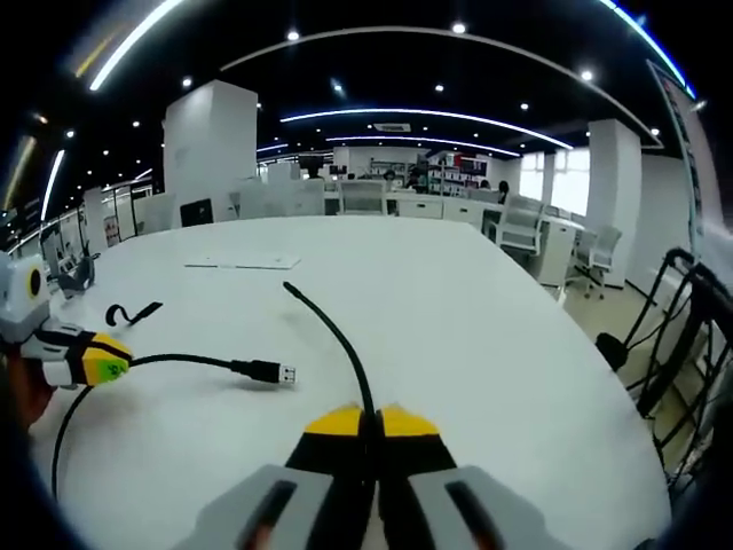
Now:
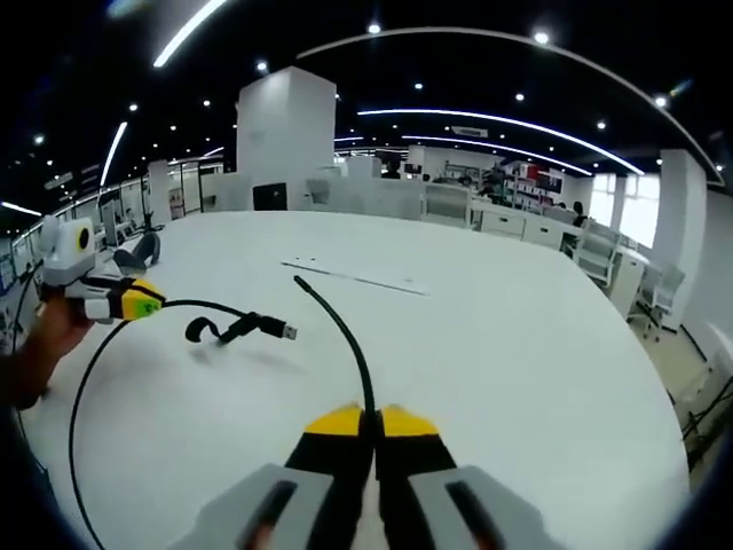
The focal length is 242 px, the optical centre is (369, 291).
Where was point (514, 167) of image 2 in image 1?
[440, 158]
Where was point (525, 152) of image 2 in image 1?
[449, 142]
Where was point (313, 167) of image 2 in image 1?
[236, 179]
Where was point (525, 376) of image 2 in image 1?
[356, 318]
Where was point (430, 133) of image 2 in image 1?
[353, 133]
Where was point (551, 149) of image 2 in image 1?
[476, 136]
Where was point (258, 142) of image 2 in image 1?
[183, 160]
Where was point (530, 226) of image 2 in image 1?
[449, 208]
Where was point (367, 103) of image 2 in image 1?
[289, 110]
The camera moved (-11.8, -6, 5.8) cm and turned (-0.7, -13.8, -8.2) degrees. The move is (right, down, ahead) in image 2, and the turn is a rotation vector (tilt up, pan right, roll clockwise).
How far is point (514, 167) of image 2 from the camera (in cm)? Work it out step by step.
Match in image 1: (440, 158)
Lens distortion: too large to triangulate
Depth by eye ≈ 467.9 cm
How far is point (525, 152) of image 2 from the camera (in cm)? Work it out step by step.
Match in image 1: (449, 142)
Lens distortion: too large to triangulate
Depth by eye ≈ 446.8 cm
